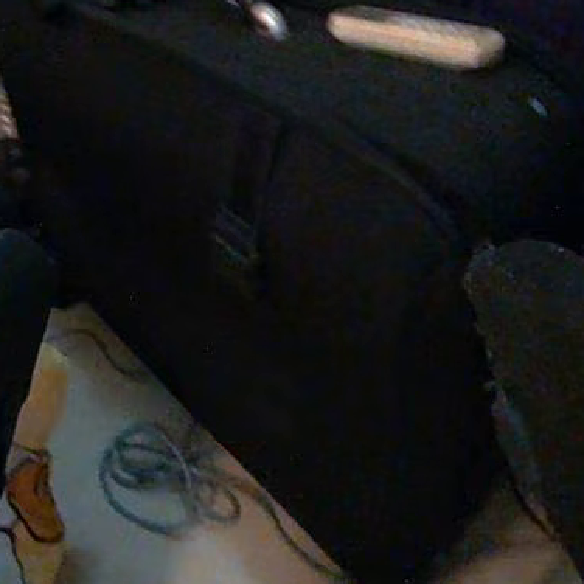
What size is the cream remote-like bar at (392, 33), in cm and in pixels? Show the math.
Physical size ≈ 13.3 cm
Opposite edges: (328, 21), (502, 54)
Size in pixels = √((502 − 328)² + (54 − 21)²) = 177 px
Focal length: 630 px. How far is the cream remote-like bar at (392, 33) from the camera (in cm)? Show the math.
Distance = focal length × physical size / size in pixels = 630 × 13.3 / 177 = 47.3 cm
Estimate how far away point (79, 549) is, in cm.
78.1
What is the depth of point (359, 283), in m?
0.421
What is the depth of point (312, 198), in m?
0.421
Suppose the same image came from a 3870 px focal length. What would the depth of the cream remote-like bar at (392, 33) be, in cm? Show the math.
Distance = focal length × physical size / size in pixels = 3870 × 13.3 / 177 = 290.8 cm
